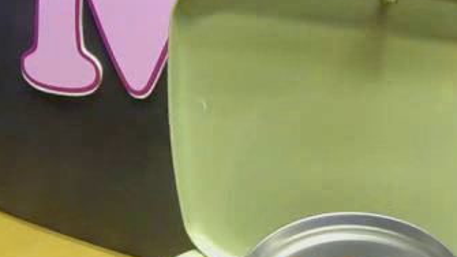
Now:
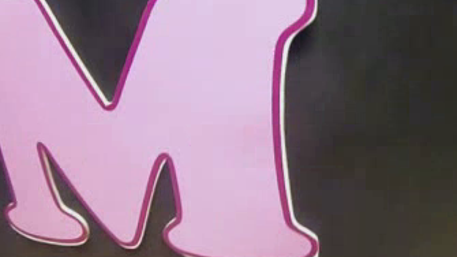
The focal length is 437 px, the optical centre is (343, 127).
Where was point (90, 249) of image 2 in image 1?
[97, 102]
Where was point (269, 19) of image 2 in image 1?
out of view
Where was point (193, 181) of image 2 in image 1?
hidden
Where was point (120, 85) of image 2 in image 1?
out of view
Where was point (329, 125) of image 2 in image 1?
out of view
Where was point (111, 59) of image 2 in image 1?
out of view
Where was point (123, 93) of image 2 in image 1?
out of view
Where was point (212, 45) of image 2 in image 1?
out of view
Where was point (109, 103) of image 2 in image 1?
out of view
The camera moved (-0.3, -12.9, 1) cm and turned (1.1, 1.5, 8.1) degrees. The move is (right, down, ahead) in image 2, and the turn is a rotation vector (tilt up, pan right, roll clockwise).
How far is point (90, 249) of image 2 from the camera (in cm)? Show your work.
In image 1: (97, 102)
Lens distortion: too large to triangulate
Depth by eye ≈ 40.2 cm
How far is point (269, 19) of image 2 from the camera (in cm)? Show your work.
In image 1: out of view, so can't triangulate
Depth by eye ≈ 29.8 cm
